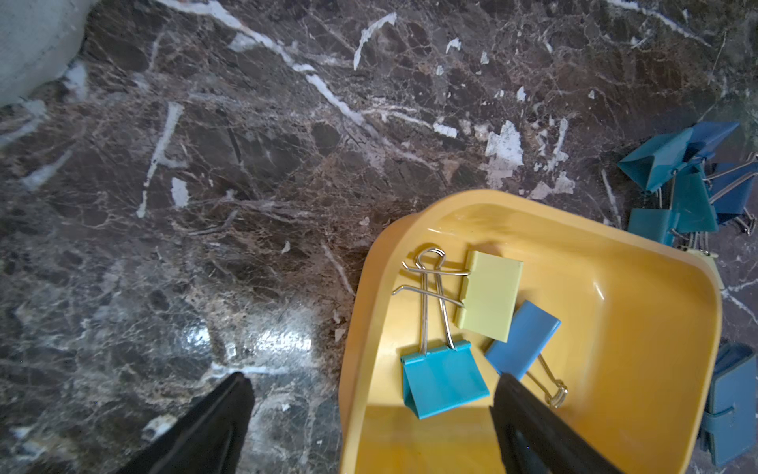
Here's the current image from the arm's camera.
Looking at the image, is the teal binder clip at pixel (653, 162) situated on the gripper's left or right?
Right for the teal binder clip at pixel (653, 162).
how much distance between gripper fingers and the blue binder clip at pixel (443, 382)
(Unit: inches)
It measures 4 in.
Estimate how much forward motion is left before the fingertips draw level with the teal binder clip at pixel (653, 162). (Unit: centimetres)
15 cm in the pointing direction.
